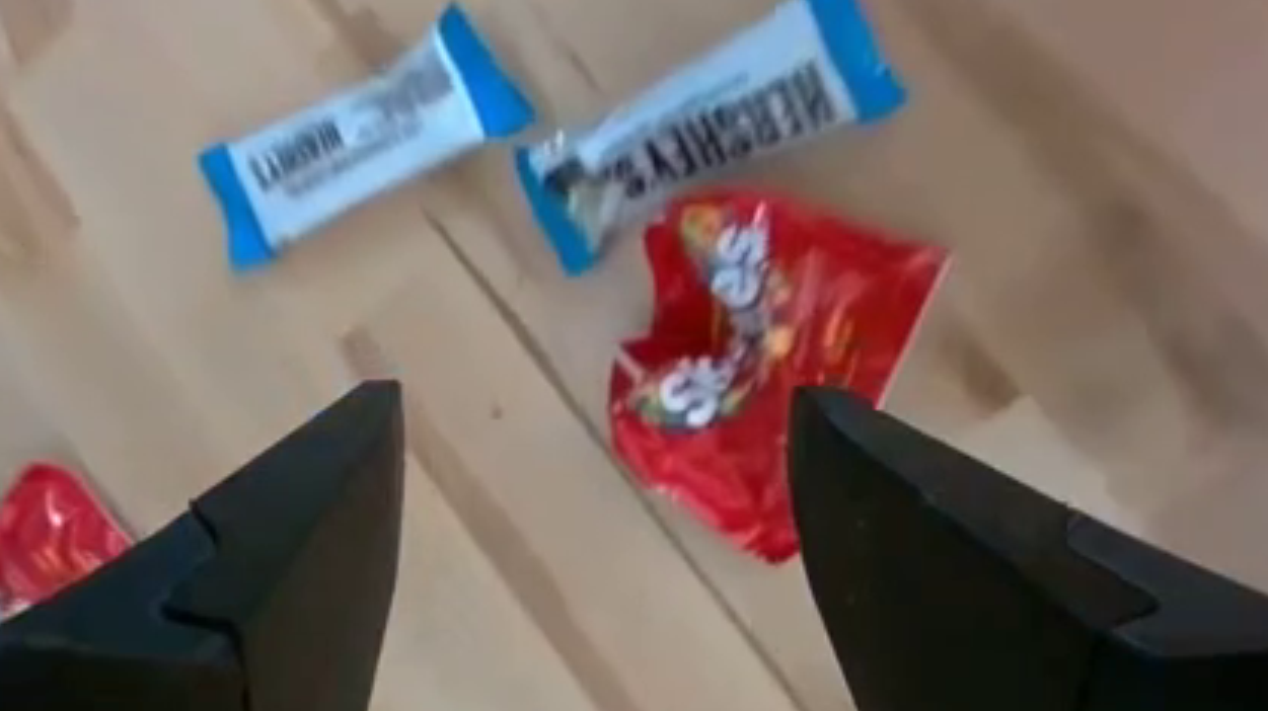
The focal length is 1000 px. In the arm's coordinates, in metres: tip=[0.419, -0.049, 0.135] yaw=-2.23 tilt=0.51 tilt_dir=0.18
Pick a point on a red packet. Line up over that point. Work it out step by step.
Red packet: at (773, 350)
Going straight down, the gripper lands at: (779, 343)
Offset right in the image ≈ -0.001 m
Offset up in the image ≈ -0.002 m
Image right, in the arm's axes = (cos(yaw), sin(yaw)) = (cos(-2.23), sin(-2.23)) = (-0.612, -0.790)
Image up, in the arm's axes = (-sin(yaw), cos(yaw)) = (0.790, -0.612)
Move = offset right * image right + offset up * image up = -0.001 * (-0.612, -0.790) + (-0.002) * (0.790, -0.612) = (-0.001, 0.002) m
Goal = tip + move = (0.419, -0.049) + (-0.001, 0.002) = (0.418, -0.047) m
Length of the move = sqrt((-0.001)^2 + 0.002^2) = 0.002 m
Lined up before the move (within 0.02 m)? 0.002 < 0.02, so yes
